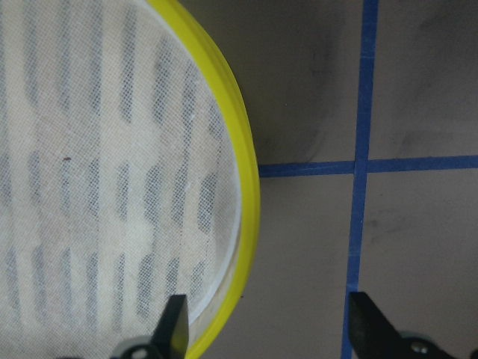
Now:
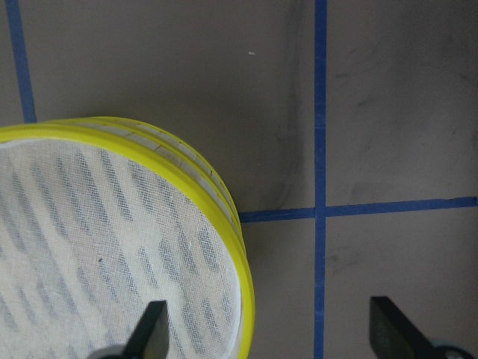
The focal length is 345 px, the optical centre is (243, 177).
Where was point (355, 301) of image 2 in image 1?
[396, 274]
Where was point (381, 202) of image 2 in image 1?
[439, 156]
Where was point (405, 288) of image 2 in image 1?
[458, 261]
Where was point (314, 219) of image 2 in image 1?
[353, 175]
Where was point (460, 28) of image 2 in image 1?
out of view
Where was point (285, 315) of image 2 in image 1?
[311, 286]
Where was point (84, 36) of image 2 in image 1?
out of view
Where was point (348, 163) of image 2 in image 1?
[400, 105]
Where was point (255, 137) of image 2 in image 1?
[282, 68]
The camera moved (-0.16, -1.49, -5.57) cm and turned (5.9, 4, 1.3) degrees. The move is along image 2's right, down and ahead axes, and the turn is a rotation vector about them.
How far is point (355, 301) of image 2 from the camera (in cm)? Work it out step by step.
Same point in image 1: (396, 274)
Lens distortion: small
Without the rotation = (396, 274) rotated by (-5.9, -4, -1.3) degrees = (375, 307)
Shift in x = 375 - 355 = 20 px
Pixels from centre = 375 - 243 = 132 px
Depth = (focal length * move right - pixels from centre * move ahead) / shift = (345 * (-0.16) - 132 * (-5.57)) / 20 = (-55.2 - (-735.24)) / 20 = 680.04 / 20 = 34.0 cm
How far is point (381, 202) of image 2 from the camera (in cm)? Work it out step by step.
Same point in image 1: (439, 156)
Lens distortion: small
Without the rotation = (439, 156) rotated by (-5.9, -4, -1.3) degrees = (408, 188)
Shift in x = 408 - 381 = 27 px
Pixels from centre = 408 - 243 = 165 px
Depth = (focal length * move right - pixels from centre * move ahead) / shift = (345 * (-0.16) - 165 * (-5.57)) / 27 = (-55.2 - (-919.05)) / 27 = 863.85 / 27 = 32.0 cm
